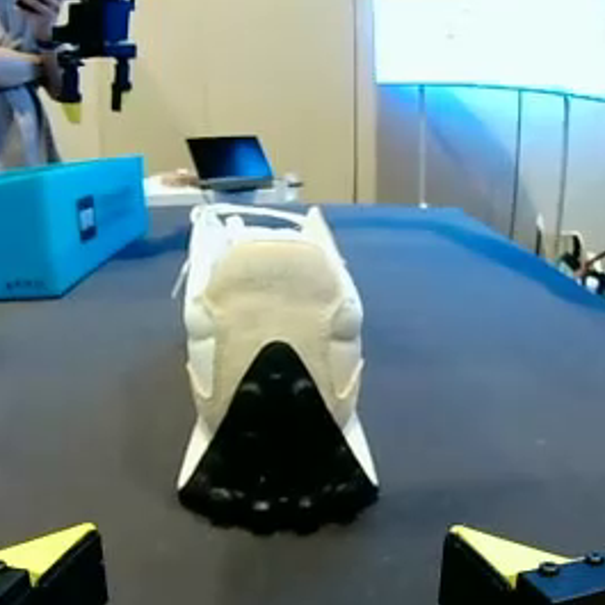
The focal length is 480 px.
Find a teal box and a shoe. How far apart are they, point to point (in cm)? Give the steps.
Teal box: pixel (23, 231), depth: about 46.4 cm
Shoe: pixel (277, 460), depth: about 18.9 cm
Difference in the image plane: about 32.5 cm
Depth difference = 46.4 - 18.9 = 27.5 cm
Total distance = sqrt(difference in the image plane^2 + depth difference^2) = sqrt(32.5^2 + 27.5^2) = 42.6 cm
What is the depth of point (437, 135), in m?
2.032
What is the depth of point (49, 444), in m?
0.257
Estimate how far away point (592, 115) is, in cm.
177.4
